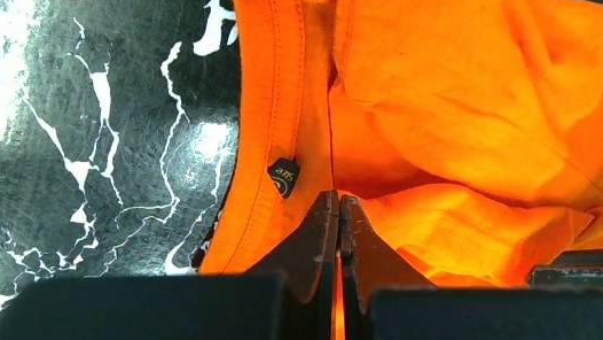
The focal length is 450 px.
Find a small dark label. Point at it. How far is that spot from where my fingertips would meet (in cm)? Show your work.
Where the fingertips would meet: at (341, 206), depth ~ 14.9 cm
Small dark label: at (284, 171), depth ~ 17.6 cm
Ahead = object depth - fingertip depth = 17.6 - 14.9 = 2.7 cm
Right of the fingertips ~ -2.2 cm
Down from the fingertips ~ -1.0 cm
Distance = sqrt(ahead**2 + right**2 + down**2) = sqrt(2.7**2 + (-2.2)**2 + (-1.0)**2) = 3.6 cm
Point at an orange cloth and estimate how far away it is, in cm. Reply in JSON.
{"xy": [507, 125], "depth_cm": 19.6}
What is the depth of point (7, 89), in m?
0.139
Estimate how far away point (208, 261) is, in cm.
18.8
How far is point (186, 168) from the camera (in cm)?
17.2
